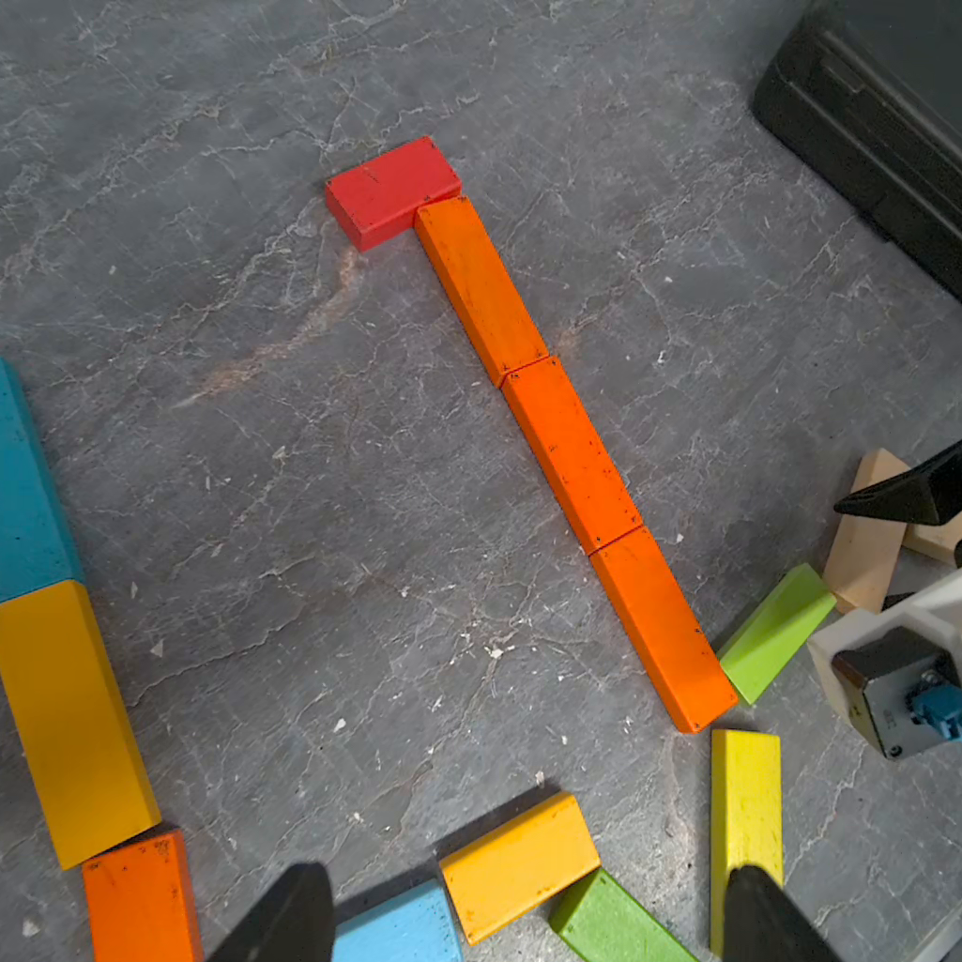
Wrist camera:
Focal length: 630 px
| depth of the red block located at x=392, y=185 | 0.305 metres. |
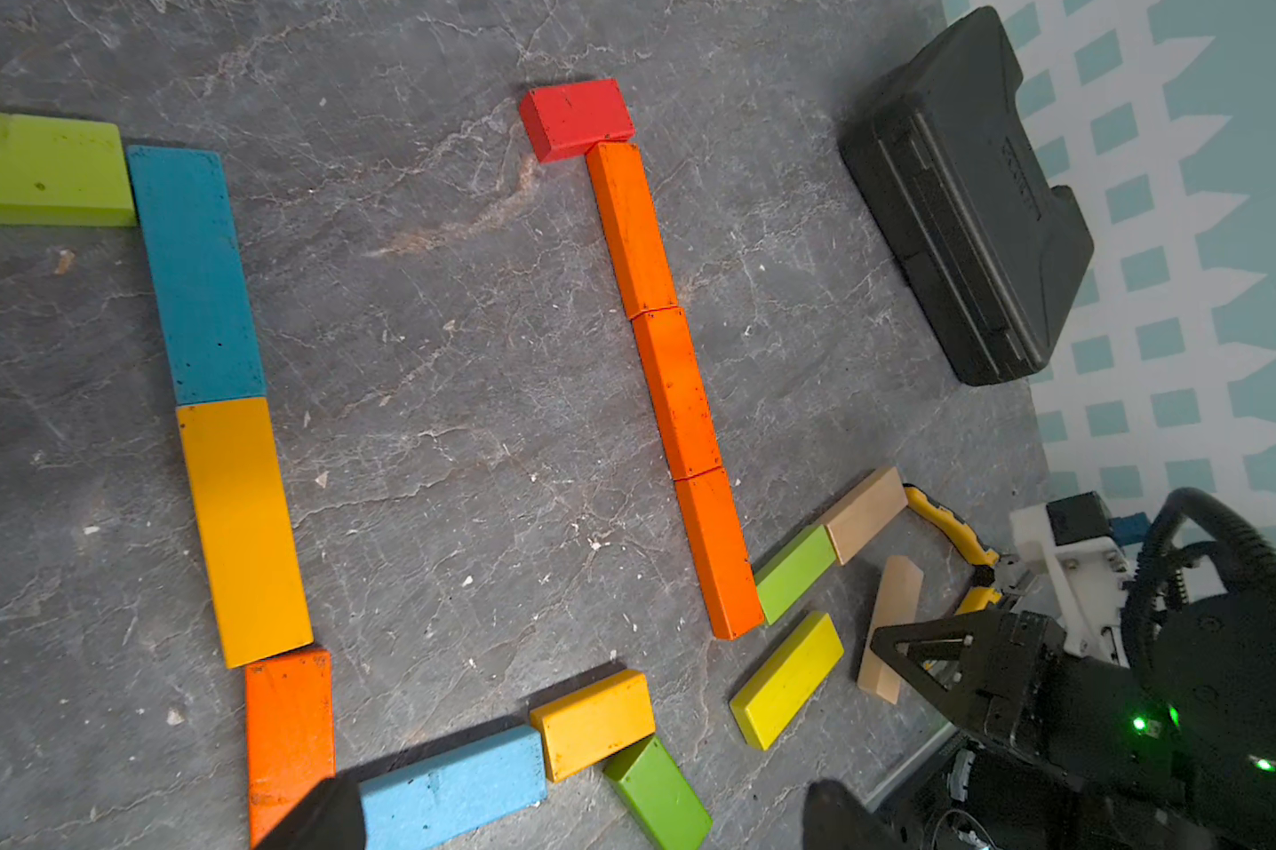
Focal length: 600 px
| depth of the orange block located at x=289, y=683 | 0.220 metres. |
